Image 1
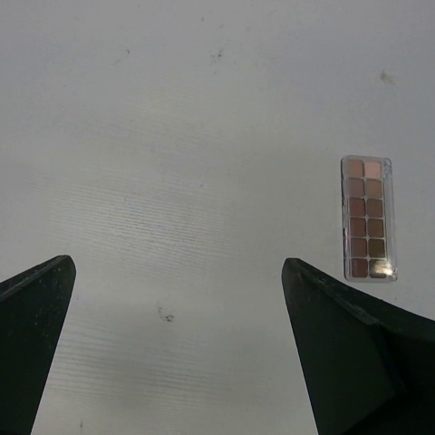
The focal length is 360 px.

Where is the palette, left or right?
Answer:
Right.
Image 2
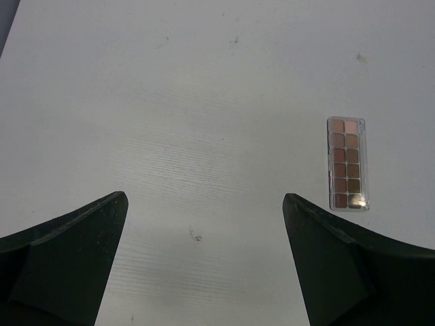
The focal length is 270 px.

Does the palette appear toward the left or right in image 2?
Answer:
Right.
